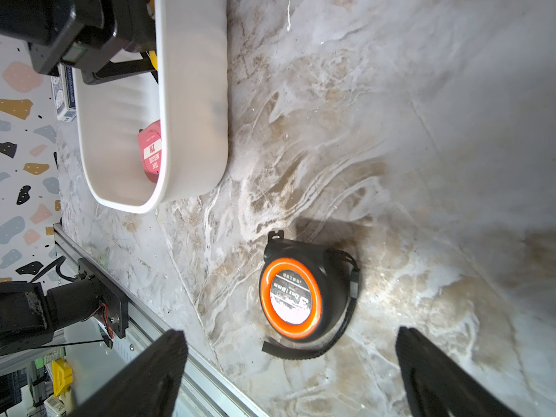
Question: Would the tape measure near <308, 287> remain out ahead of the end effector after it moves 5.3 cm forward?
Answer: nope

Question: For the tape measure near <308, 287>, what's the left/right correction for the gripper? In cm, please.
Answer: right 0.8 cm

